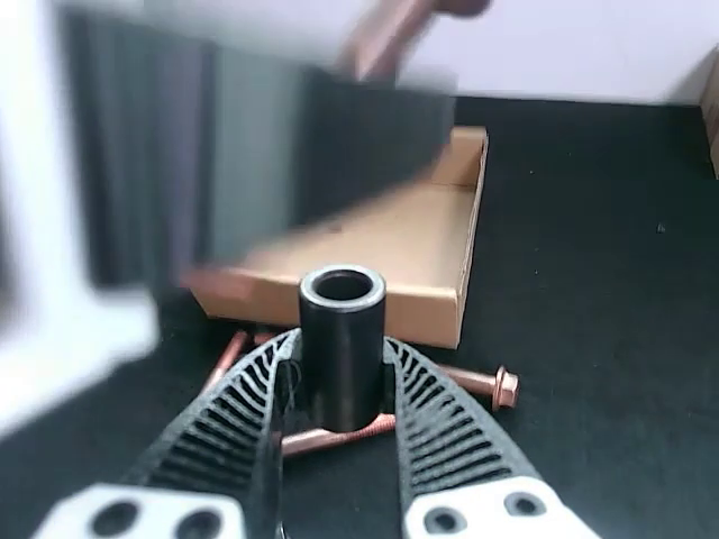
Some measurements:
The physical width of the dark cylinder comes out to 1.8 centimetres.
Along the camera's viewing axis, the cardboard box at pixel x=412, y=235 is 34.5 centimetres out.
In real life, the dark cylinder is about 3.9 centimetres long.
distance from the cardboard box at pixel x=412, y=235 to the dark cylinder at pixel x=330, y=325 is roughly 24.3 centimetres
